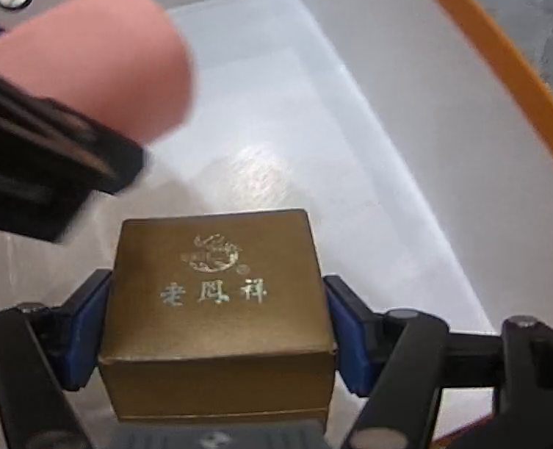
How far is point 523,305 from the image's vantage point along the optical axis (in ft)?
0.686

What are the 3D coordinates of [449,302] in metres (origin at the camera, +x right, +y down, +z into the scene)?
(0.083, 0.038, 0.254)

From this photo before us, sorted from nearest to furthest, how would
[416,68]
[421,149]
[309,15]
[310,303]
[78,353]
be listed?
[78,353] → [310,303] → [416,68] → [421,149] → [309,15]

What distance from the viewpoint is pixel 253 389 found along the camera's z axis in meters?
0.120

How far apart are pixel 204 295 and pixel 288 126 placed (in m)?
0.191

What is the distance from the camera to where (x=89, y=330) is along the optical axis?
4.26 inches

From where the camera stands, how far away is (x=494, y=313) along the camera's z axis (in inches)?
9.24

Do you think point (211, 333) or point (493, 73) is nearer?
point (211, 333)

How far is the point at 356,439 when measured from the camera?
65 millimetres

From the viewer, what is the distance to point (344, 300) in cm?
12.0

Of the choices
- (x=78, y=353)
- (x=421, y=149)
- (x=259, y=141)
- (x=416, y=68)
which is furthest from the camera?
(x=259, y=141)

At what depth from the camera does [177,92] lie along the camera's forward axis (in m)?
0.174

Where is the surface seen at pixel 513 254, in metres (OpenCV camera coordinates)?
(0.096, 0.014, 0.209)

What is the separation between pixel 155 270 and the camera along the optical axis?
12.9 cm

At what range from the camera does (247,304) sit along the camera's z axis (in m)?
0.122

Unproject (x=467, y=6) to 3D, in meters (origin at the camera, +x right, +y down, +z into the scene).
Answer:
(0.074, -0.079, 0.187)

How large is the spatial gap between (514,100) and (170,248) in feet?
0.427

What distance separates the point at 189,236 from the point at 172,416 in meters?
0.045

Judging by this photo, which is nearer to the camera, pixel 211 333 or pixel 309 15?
pixel 211 333

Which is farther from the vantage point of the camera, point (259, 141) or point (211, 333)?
point (259, 141)

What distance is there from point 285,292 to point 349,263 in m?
0.143

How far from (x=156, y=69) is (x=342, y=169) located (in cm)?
14.4

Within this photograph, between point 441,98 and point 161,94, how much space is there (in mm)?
124
